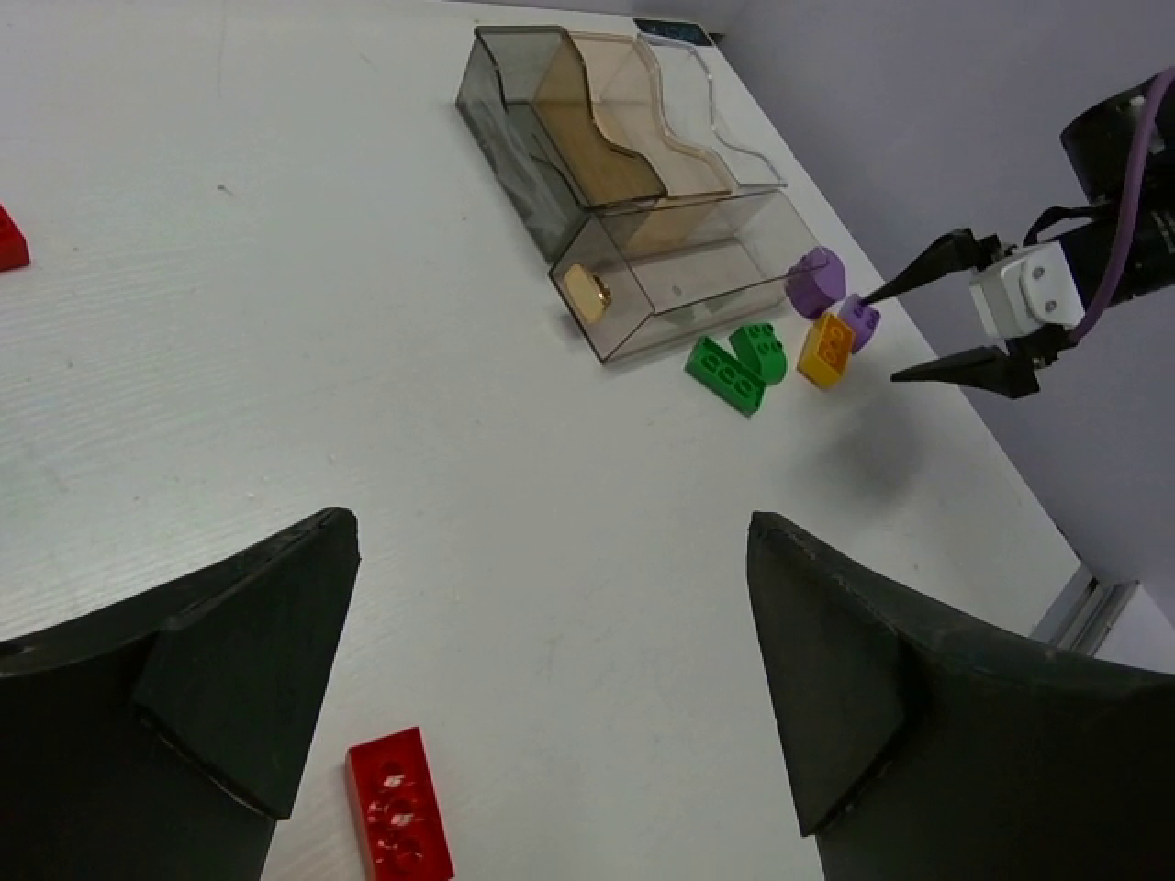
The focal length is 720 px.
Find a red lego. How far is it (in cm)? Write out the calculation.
Position in the image: (393, 799)
Opposite edges: (356, 822), (435, 803)
Span in the image = √((435 - 356)² + (822 - 803)²) = 81 px
Physical span ≈ 3.3 cm
Depth = focal length · physical span / span in the image = 720 · 3.3 / 81 = 29.3 cm
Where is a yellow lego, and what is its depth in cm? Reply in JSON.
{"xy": [827, 353], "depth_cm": 60.2}
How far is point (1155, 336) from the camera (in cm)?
64.0
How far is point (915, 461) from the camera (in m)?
0.632
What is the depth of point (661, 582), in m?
0.447
